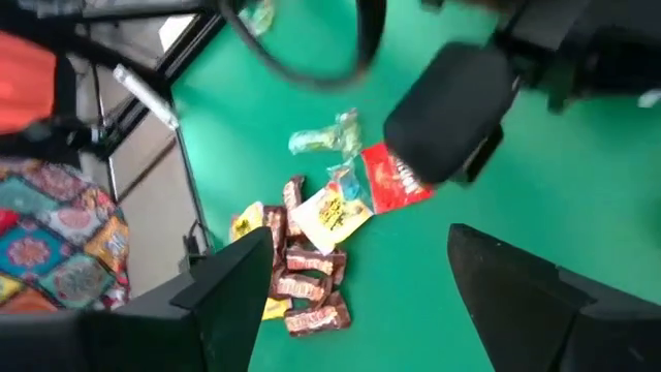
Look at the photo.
distance camera to pixel (650,234) = 27.3 centimeters
which nearer pixel (346,87) vs pixel (61,78) = Pixel (346,87)
pixel (346,87) to pixel (650,234) straight line = 35.7 centimeters
pixel (69,269) camera range = 202.6 centimeters
